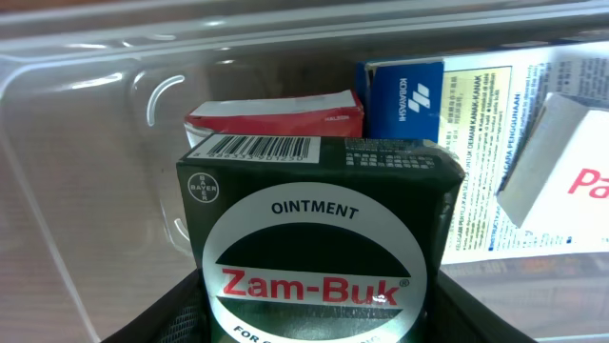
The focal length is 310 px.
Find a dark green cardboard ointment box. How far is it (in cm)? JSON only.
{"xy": [320, 212], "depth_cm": 6.6}
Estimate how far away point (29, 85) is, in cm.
15.0
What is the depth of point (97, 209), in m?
0.175
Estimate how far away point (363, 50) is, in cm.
14.5
